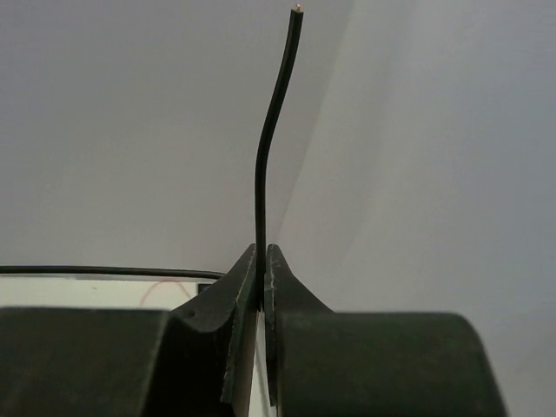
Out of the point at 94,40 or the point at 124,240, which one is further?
the point at 124,240

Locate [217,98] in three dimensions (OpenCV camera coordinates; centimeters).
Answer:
(-9.4, -17.8, 52.4)

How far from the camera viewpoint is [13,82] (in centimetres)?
46.0

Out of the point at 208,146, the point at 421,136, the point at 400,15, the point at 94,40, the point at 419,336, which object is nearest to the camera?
the point at 419,336

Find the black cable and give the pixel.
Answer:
[264,148]

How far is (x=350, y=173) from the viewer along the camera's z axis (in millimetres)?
457

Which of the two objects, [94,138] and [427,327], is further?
[94,138]

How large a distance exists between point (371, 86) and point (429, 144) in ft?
0.447

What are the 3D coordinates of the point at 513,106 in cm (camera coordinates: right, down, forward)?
(17.2, -7.8, 24.5)

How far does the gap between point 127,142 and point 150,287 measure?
13.44 inches

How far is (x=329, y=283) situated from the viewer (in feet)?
1.612

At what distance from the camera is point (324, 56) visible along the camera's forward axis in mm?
510

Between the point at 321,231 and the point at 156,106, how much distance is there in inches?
12.45

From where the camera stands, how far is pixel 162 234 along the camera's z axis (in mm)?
685

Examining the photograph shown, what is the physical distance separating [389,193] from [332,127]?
0.184 metres

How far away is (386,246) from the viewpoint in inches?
14.70

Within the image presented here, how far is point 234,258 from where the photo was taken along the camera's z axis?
121 mm

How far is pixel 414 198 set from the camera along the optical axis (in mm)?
335
